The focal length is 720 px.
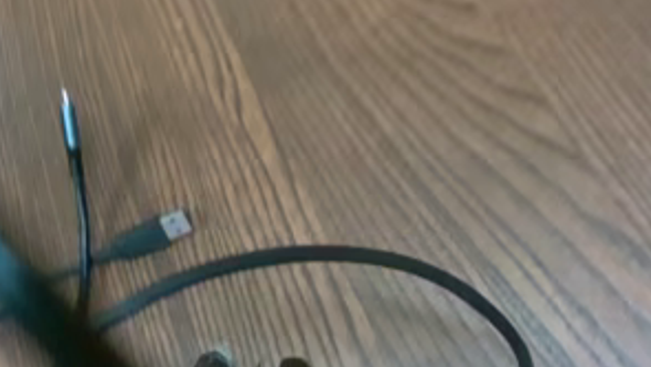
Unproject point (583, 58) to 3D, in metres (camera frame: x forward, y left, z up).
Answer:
(0.350, -0.123, 0.060)

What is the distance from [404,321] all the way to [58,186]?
191mm

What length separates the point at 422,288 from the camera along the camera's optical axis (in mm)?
323

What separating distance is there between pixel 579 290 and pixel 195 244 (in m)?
0.173

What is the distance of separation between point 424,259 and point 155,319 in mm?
127

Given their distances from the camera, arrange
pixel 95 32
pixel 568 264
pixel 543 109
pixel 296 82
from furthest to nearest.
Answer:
pixel 95 32 > pixel 296 82 > pixel 543 109 > pixel 568 264

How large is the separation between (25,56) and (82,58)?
3.9cm

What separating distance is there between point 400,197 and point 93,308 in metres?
0.156

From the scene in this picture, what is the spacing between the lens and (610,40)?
1.154 ft

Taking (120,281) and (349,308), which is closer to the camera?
(349,308)

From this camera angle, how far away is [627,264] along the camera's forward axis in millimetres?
314

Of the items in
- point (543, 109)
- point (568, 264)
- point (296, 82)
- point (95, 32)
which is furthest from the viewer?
point (95, 32)

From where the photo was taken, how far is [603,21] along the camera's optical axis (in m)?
0.356

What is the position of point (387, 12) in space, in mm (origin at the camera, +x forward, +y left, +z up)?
(377, -32, 91)

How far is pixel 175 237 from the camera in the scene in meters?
0.349

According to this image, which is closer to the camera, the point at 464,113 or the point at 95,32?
the point at 464,113

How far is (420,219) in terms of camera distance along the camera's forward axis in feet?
1.097

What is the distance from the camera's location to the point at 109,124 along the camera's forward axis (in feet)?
1.243

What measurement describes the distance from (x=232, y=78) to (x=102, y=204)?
9.4cm

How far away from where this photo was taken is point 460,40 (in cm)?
36.4

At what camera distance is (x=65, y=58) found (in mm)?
400

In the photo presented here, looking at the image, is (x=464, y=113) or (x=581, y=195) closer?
(x=581, y=195)

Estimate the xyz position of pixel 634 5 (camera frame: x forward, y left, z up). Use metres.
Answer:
(0.356, -0.151, 0.088)
